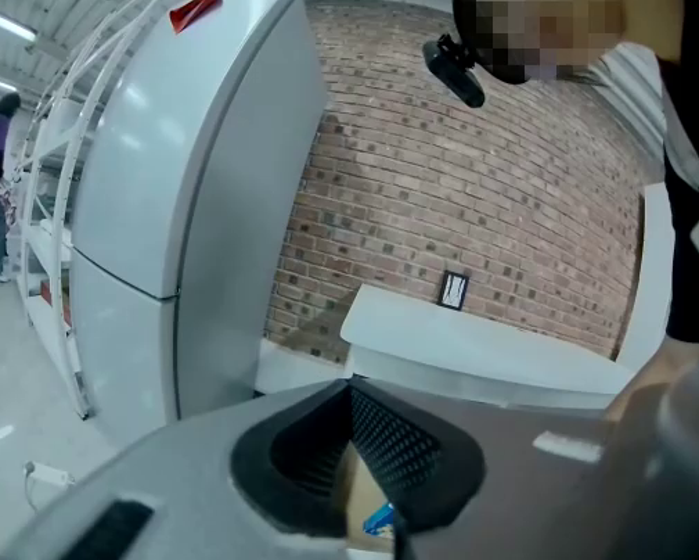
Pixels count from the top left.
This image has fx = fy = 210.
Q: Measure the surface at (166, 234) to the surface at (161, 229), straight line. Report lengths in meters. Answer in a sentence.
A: The distance from the surface at (166, 234) to the surface at (161, 229) is 0.015m.
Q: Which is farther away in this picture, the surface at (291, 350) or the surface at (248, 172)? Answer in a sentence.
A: Comparing the surface at (291, 350) with the surface at (248, 172), the object at greater depth is the surface at (291, 350).
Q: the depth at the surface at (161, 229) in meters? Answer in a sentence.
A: The surface at (161, 229) sits 0.276m from the camera.
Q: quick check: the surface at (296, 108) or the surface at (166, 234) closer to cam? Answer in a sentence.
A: Looking at the surface at (296, 108) and the surface at (166, 234), the camera sits closer to the surface at (166, 234).
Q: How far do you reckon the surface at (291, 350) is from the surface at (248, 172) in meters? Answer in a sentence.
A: A string stretched from the surface at (291, 350) to the surface at (248, 172) would measure 0.754m.
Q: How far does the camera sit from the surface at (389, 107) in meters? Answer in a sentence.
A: The distance between the lens and the surface at (389, 107) is 0.778m.
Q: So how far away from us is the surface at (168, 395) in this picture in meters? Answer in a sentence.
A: From the lens, the surface at (168, 395) is about 0.341m away.
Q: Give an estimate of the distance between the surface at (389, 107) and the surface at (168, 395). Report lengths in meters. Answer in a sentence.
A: The 3D distance between the surface at (389, 107) and the surface at (168, 395) comes to 1.272m.
